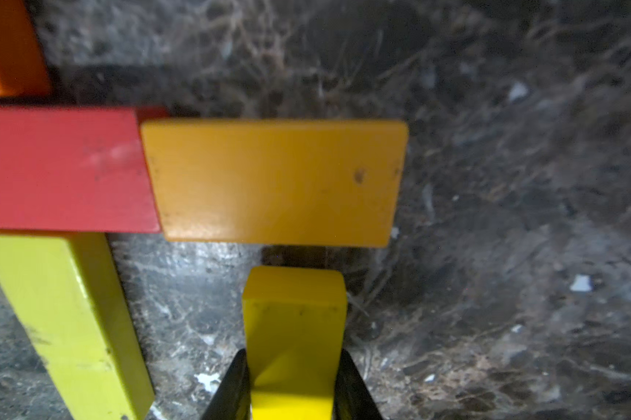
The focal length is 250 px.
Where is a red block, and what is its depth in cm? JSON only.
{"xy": [45, 169], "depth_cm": 6.3}
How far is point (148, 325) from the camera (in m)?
0.102
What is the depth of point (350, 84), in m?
0.064
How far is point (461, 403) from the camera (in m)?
0.108
